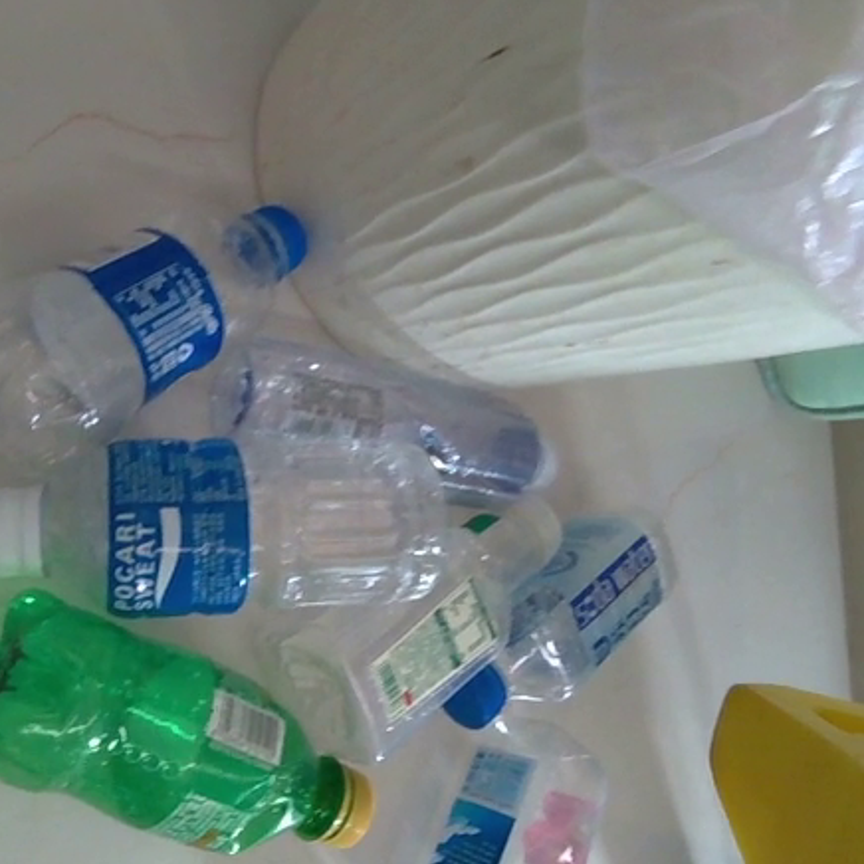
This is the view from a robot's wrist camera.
Operator: To be placed on the blue cap at pixel (x=478, y=702), does the Pocari bottle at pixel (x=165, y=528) have to go down or up in the frame?
A. up
B. down
Robot: B
Operator: Would you say the blue cap at pixel (x=478, y=702) sits to the left of the gripper?
A. Yes
B. No
Robot: B
Operator: With the gripper not moving, is it right or left that the Pocari bottle must go in the image to align with it?
A. right
B. left
Robot: A
